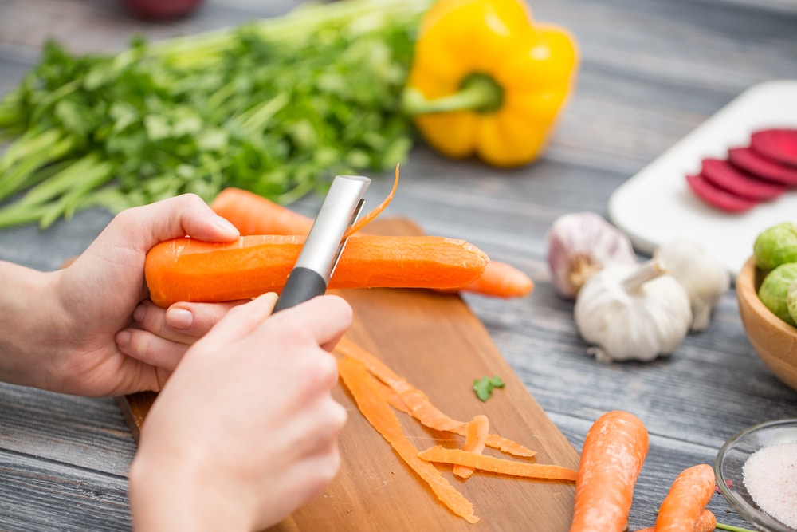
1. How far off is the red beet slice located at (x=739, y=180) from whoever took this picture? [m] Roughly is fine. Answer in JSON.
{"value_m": 0.85}
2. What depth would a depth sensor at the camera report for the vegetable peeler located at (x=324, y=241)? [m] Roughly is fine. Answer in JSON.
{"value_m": 0.56}
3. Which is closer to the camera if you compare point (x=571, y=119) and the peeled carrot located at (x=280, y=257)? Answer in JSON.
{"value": "peeled carrot located at (x=280, y=257)"}
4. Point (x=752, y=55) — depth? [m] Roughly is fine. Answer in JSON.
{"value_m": 1.14}
